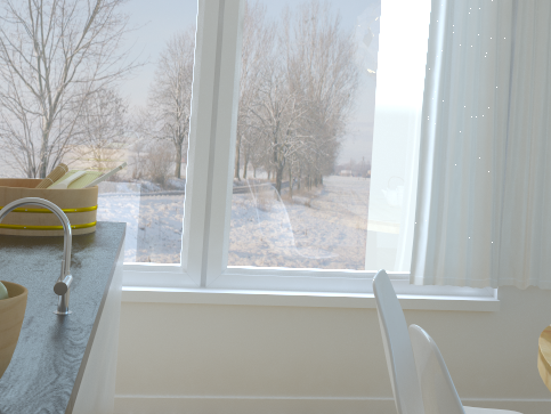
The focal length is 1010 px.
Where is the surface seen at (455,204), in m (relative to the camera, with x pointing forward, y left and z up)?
(4.56, -0.82, 0.01)

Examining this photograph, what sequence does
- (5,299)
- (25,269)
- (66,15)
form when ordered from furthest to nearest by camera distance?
(66,15)
(25,269)
(5,299)

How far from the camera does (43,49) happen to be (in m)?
4.49

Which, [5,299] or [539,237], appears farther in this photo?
[539,237]

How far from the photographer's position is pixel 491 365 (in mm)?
4764

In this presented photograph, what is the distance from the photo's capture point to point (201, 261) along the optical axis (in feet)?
15.2

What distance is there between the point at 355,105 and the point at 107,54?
1142 millimetres

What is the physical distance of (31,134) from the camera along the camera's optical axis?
453 cm

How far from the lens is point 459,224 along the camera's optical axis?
4569 millimetres

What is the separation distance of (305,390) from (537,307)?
45.5 inches

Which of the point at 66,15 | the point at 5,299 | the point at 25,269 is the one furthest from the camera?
the point at 66,15

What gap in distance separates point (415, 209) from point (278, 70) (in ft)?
2.93

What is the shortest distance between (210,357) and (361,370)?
685 millimetres

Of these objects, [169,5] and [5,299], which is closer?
[5,299]

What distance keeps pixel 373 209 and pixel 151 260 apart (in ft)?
3.40

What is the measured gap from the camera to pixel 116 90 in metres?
4.55

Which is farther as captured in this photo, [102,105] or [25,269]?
[102,105]

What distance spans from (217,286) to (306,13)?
1.31 m

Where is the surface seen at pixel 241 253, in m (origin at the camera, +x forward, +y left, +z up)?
(4.68, 0.15, -0.21)

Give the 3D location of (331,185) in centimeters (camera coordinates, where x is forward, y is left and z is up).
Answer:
(469, -26, 10)

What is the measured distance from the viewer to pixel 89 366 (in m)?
1.88

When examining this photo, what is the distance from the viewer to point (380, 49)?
4651 millimetres

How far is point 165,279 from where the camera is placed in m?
4.62
